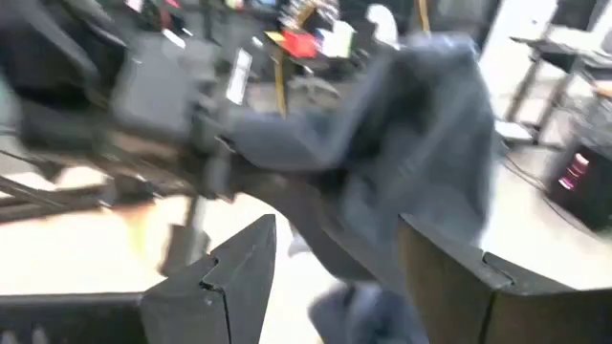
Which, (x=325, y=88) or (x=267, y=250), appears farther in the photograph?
(x=325, y=88)

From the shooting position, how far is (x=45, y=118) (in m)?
0.190

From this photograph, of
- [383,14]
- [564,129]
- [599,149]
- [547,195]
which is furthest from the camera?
[383,14]

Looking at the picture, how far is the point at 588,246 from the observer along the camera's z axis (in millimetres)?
1975

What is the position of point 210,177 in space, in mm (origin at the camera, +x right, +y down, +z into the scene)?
(-67, 3, 206)

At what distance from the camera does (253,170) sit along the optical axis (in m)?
0.213

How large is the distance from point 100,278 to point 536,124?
3.519 m

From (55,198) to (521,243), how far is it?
230.5cm

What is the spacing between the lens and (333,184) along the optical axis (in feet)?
0.676

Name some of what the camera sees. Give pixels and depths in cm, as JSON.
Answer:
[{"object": "hat", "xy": [411, 162], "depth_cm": 19.6}]

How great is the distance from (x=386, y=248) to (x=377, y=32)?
2.955 meters

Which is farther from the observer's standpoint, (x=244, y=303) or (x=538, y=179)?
(x=538, y=179)

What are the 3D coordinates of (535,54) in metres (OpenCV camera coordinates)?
(1.938, -1.019, 2.669)

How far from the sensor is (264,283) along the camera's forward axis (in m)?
0.087

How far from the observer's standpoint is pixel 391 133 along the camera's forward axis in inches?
7.80

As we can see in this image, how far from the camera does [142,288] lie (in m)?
0.542

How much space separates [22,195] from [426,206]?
2.516 feet

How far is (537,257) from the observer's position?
1.847m
